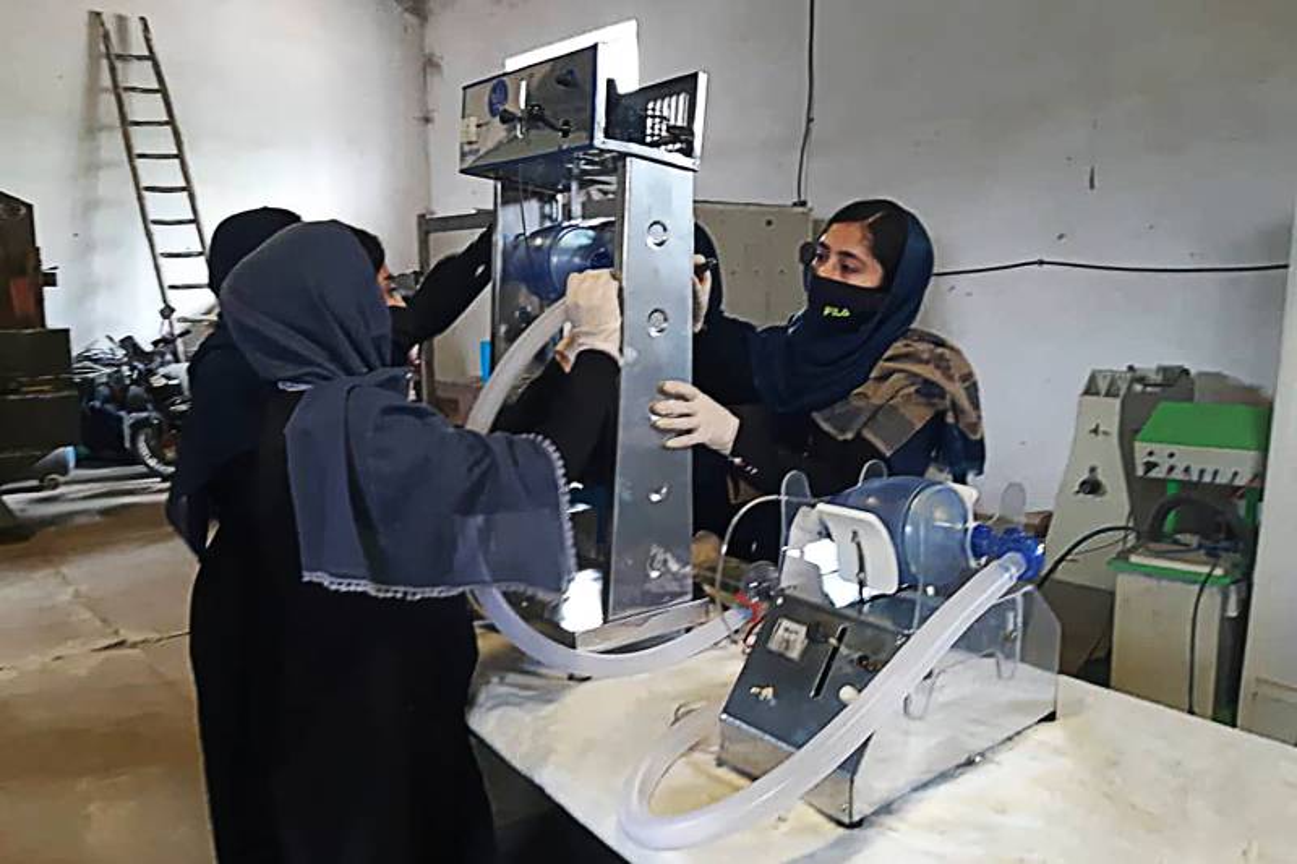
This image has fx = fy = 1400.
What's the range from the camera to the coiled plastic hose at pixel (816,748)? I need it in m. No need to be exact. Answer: about 1.8 meters
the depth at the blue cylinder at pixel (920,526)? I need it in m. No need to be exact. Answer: about 2.0 meters
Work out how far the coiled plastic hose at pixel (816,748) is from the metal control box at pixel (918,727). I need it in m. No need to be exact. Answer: about 0.2 meters
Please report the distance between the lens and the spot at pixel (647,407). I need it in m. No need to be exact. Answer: about 2.2 meters
